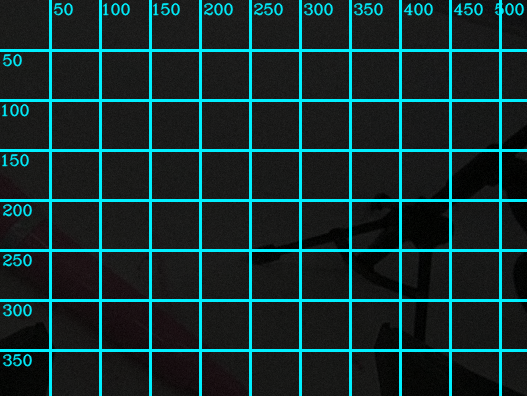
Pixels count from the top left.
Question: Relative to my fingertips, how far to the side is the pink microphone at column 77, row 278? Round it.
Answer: 9 cm to the left

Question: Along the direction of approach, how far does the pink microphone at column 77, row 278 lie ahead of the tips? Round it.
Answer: 14 cm

